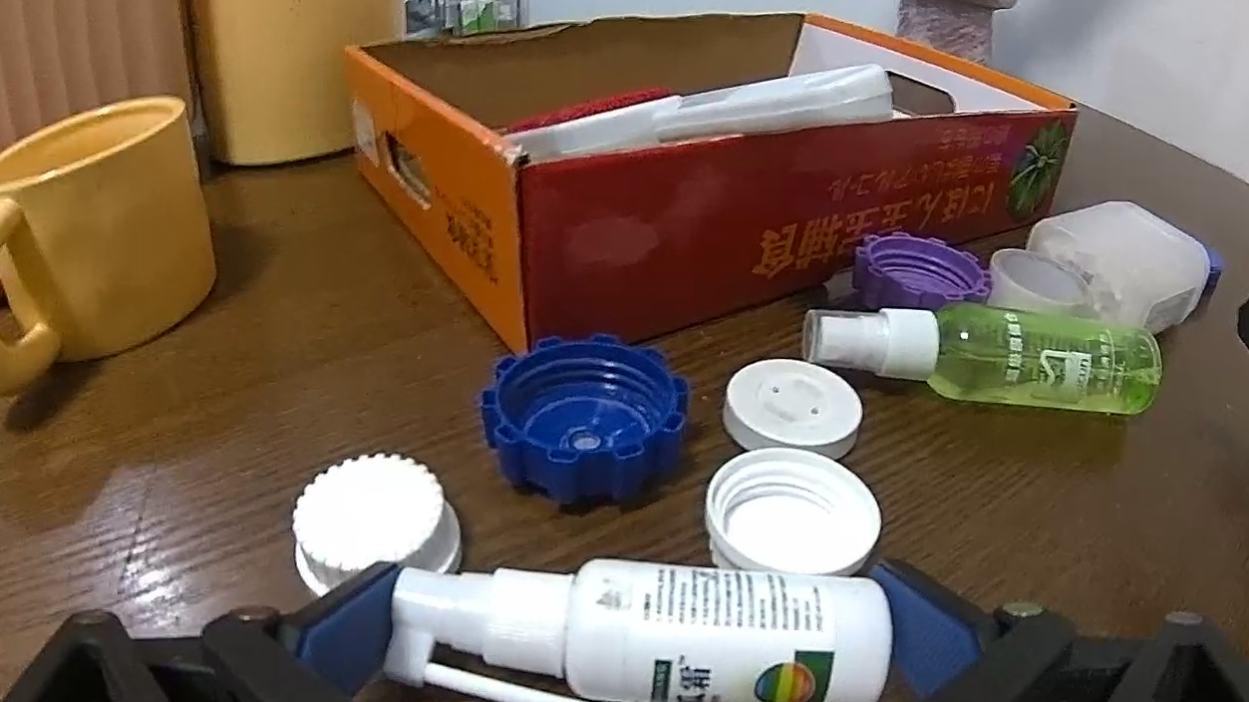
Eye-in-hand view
Operator: What's the range from the camera to the blue notched cap seen at [585, 423]? Reply in plain English.
Robot: In this image, the depth of the blue notched cap seen at [585, 423] is roughly 204 mm.
Operator: Check which of the ribbed white cap seen at [377, 529] and the white spray bottle is farther from the camera. Reply in plain English.
Robot: Looking at the ribbed white cap seen at [377, 529] and the white spray bottle, the one further back is the ribbed white cap.
Operator: If you measured from the camera, would the threaded white cap seen at [793, 525] or the flat white disc lid be closer? Reply in plain English.
Robot: Of the threaded white cap seen at [793, 525] and the flat white disc lid, the camera is closer to the threaded white cap.
Operator: What distance is there between the wooden table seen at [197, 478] and the blue notched cap seen at [585, 423]? Reply in plain English.
Robot: The vector from the wooden table to the blue notched cap seen at [585, 423] has a length of 116 mm.
Operator: Grasp planning: width of the blue notched cap seen at [585, 423]? Reply in plain English.
Robot: The physical width of the blue notched cap seen at [585, 423] comes out to 53 mm.
